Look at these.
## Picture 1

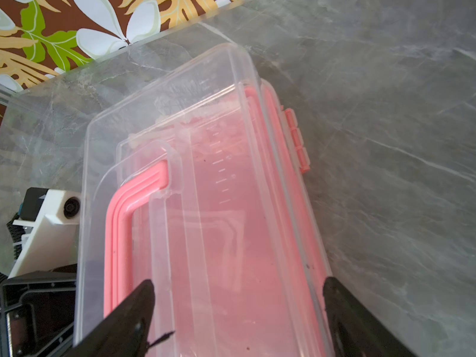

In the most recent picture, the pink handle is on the left.
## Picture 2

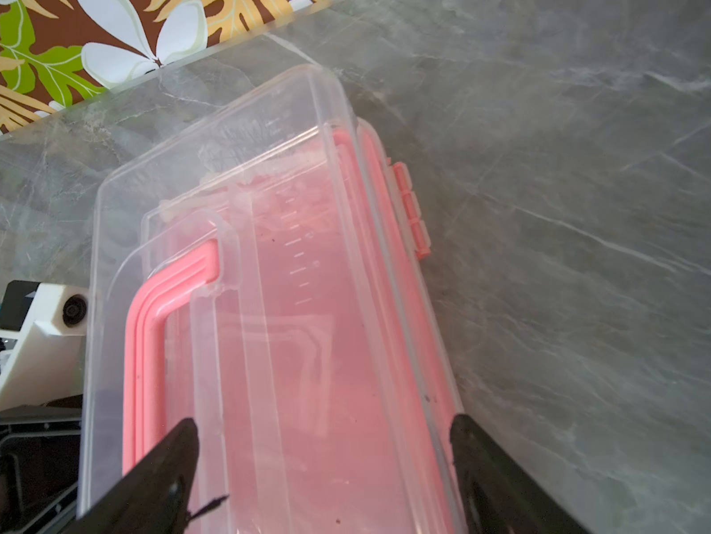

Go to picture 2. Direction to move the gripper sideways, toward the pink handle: left.
